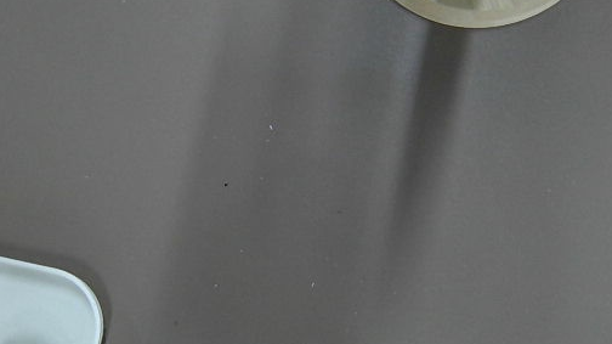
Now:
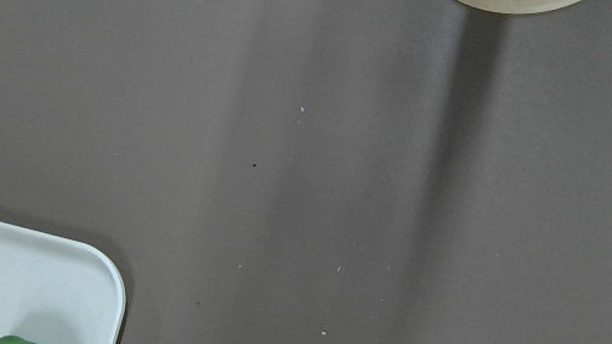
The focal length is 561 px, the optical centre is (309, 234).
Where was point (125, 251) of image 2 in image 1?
[100, 274]
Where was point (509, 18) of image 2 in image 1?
[470, 32]
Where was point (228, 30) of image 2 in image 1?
[194, 50]
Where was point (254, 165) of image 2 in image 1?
[225, 185]
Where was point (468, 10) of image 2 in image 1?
[430, 24]
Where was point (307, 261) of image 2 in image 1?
[282, 278]
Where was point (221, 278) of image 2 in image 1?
[197, 298]
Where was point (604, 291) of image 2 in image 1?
[567, 296]
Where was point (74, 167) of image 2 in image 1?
[45, 192]
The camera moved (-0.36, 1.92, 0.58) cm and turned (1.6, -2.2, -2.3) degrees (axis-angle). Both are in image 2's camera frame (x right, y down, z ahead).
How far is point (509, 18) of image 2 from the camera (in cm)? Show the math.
In image 1: (470, 32)
Lens distortion: small
Corrected for the turn = (470, 32) rotated by (-1.6, 2.2, 2.3) degrees = (500, 54)
Parallax in y = 54 - 18 = 36 px
Pixels from centre = 54 - 234 = -180 px
Depth = (focal length * move down - pixels from centre * move ahead) / parallax = (561 * 1.92 - (-180) * 0.58) / 36 = (1077.12 - (-104.4)) / 36 = 1181.52 / 36 = 32.8 cm
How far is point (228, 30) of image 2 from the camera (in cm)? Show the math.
In image 1: (194, 50)
Lens distortion: small
Corrected for the turn = (194, 50) rotated by (-1.6, 2.2, 2.3) degrees = (224, 64)
Parallax in y = 64 - 30 = 34 px
Pixels from centre = 64 - 234 = -170 px
Depth = (focal length * move down - pixels from centre * move ahead) / parallax = (561 * 1.92 - (-170) * 0.58) / 34 = (1077.12 - (-98.6)) / 34 = 1175.72 / 34 = 34.6 cm
